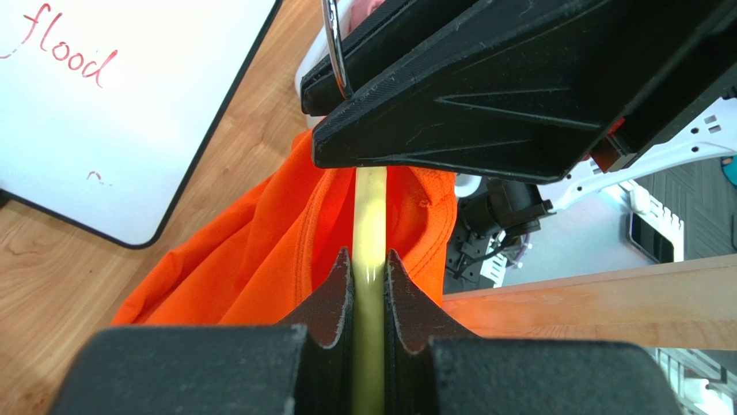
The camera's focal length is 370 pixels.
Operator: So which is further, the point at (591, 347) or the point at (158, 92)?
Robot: point at (158, 92)
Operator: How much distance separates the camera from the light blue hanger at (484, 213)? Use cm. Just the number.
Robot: Not in this picture
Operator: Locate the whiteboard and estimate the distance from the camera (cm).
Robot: (129, 129), 34.1 cm
